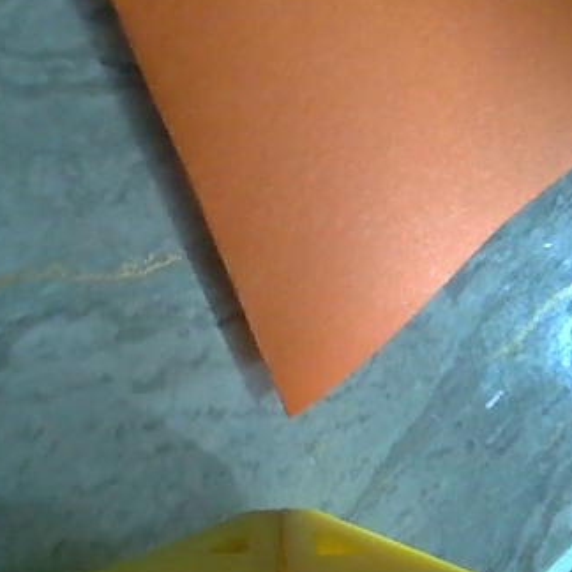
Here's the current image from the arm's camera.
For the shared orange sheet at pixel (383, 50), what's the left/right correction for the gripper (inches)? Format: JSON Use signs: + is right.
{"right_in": 0.5}
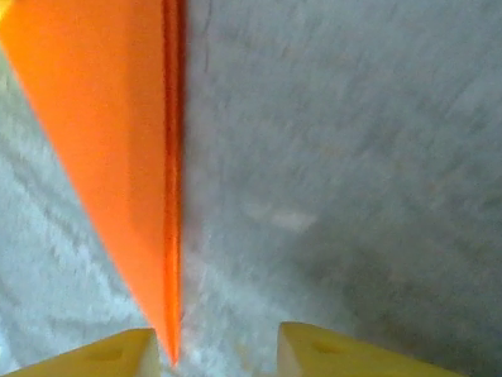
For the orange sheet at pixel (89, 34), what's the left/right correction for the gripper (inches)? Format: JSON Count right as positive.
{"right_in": -1.3}
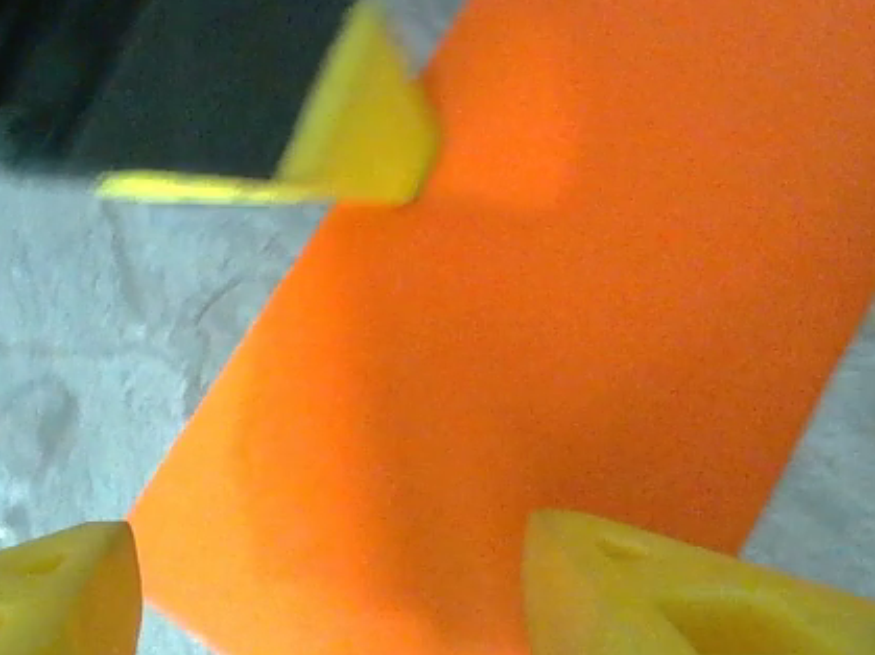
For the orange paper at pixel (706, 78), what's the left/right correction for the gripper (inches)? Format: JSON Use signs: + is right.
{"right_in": 3.1}
